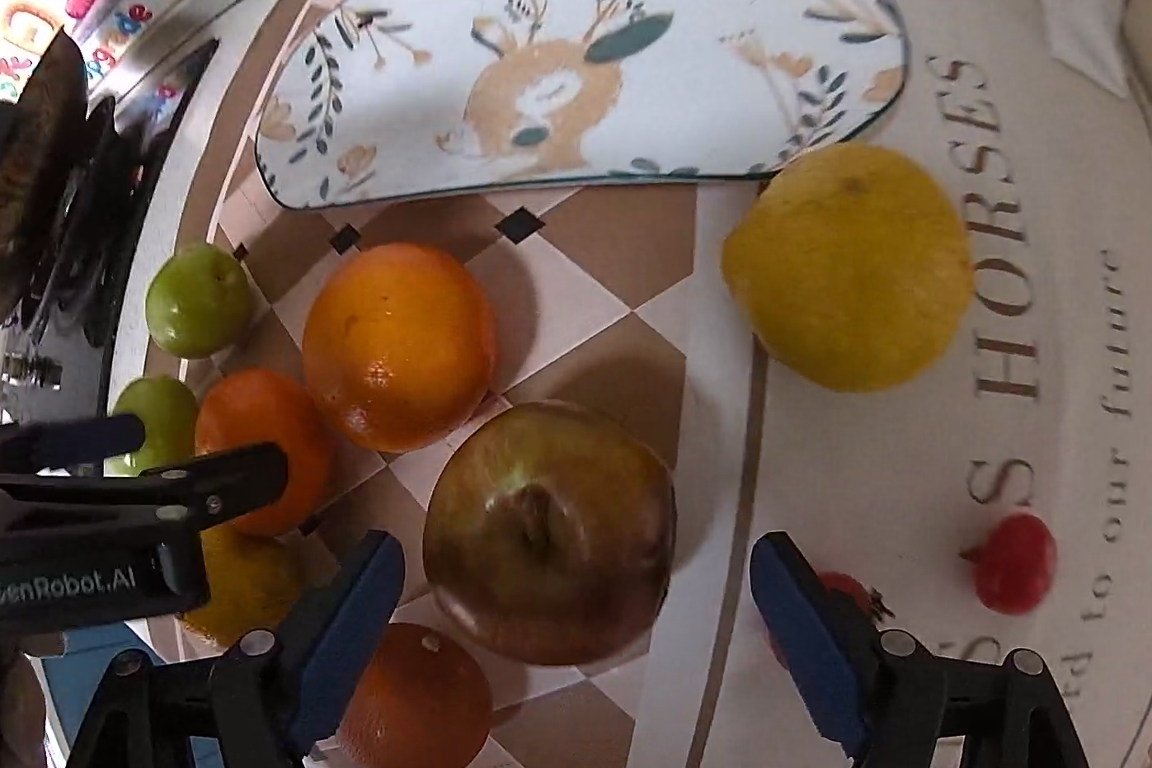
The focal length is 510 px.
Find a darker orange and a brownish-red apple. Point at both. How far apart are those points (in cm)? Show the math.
Darker orange: at (419, 703), depth ~ 12.1 cm
Brownish-red apple: at (551, 530), depth ~ 10.3 cm
Difference across the image ~ 7.1 cm
Depth difference = 12.1 - 10.3 = 1.8 cm
Total distance = sqrt(difference across the image**2 + depth difference**2) = sqrt(7.1**2 + 1.8**2) = 7.3 cm
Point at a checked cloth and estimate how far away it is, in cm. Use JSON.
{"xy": [604, 303], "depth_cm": 16.1}
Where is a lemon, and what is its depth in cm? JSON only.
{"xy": [848, 266], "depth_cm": 8.8}
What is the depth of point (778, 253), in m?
0.101
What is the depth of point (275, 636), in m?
0.069
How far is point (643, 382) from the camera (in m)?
0.155
